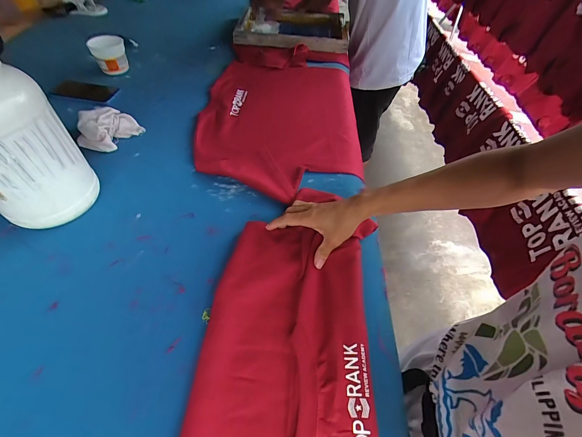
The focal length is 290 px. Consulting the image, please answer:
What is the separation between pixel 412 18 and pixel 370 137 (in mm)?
464

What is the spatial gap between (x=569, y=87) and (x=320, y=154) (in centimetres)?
76.0

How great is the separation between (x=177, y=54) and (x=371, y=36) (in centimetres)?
65.0

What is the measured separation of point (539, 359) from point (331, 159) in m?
0.484

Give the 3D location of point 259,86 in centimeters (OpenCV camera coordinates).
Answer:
(-9.0, -37.8, 82.6)

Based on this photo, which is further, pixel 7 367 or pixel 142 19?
pixel 142 19

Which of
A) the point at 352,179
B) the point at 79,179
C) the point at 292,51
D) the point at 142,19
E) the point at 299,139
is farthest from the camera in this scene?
the point at 142,19

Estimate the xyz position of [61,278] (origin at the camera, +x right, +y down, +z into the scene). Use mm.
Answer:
(-356, 93, 450)

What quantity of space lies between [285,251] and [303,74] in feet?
1.937

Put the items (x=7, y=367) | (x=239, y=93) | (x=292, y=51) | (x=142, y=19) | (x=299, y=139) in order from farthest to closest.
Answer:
(x=142, y=19), (x=292, y=51), (x=239, y=93), (x=299, y=139), (x=7, y=367)

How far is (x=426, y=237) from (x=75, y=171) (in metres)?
1.581

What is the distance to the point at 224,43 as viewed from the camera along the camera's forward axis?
966 mm

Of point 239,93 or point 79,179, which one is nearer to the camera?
point 79,179

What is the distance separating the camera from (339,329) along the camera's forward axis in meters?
0.413

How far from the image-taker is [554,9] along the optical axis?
0.921 meters

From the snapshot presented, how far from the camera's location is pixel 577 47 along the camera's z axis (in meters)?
0.838

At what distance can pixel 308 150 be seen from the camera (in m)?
0.667

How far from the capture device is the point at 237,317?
42.4 cm

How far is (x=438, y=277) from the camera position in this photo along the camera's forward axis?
1.454 metres

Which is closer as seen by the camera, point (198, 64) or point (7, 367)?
point (7, 367)

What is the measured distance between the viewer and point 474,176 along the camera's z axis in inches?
15.47

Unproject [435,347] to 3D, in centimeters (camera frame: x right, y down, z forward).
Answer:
(21.4, 19.1, 42.8)

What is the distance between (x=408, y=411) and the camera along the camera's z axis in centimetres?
39.9
